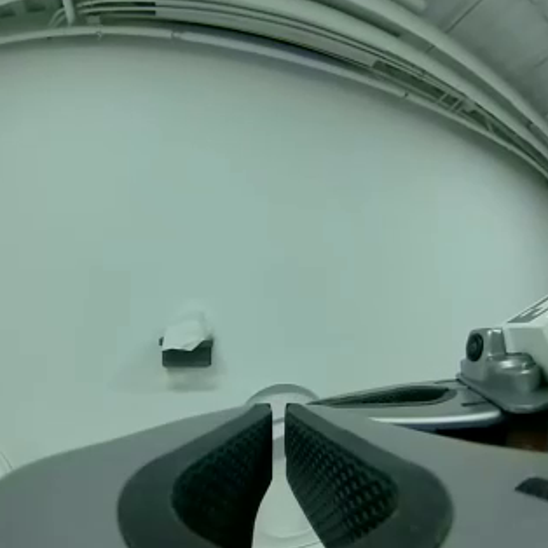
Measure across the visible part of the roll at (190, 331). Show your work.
Actual size ~ 15.3 cm
Endpoints: (164, 331), (210, 331)
Size in pixels = 210 - 164 = 46 px
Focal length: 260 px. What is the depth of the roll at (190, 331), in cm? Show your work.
Depth = focal length * actual size / size in pixels = 260 * 15.3 / 46 = 86.5 cm
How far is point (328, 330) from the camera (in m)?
1.069
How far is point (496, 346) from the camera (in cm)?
13.7
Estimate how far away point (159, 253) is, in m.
0.912
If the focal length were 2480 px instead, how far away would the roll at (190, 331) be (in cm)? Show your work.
Depth = focal length * actual size / size in pixels = 2480 * 15.3 / 46 = 824.9 cm
